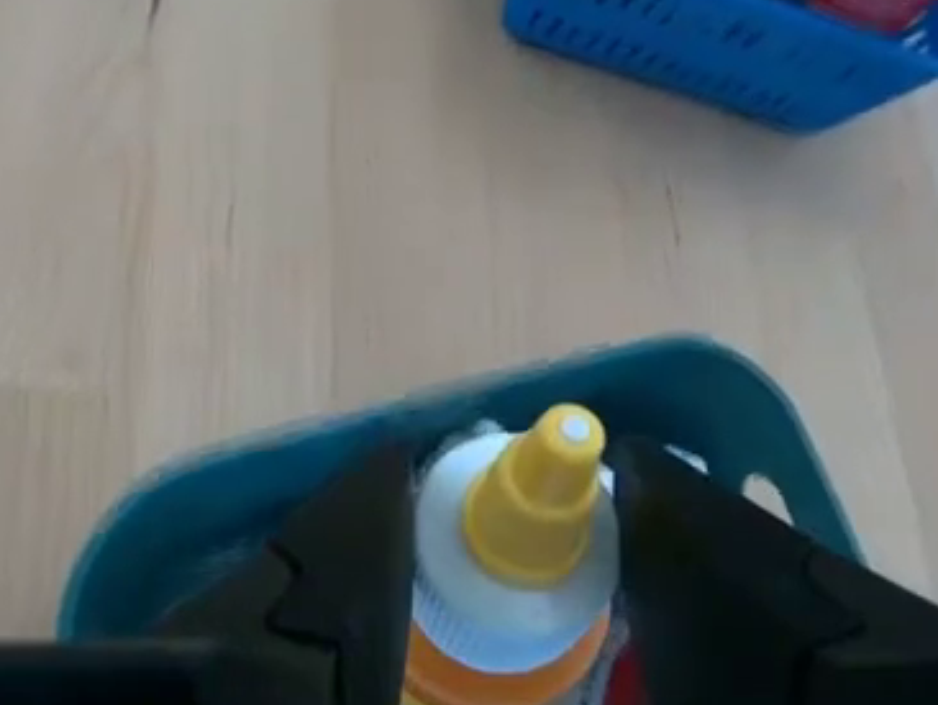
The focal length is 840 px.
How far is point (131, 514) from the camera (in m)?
0.137
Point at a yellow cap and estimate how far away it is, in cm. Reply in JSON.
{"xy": [529, 506], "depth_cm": 9.0}
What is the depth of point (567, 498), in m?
0.089
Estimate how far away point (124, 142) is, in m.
0.223
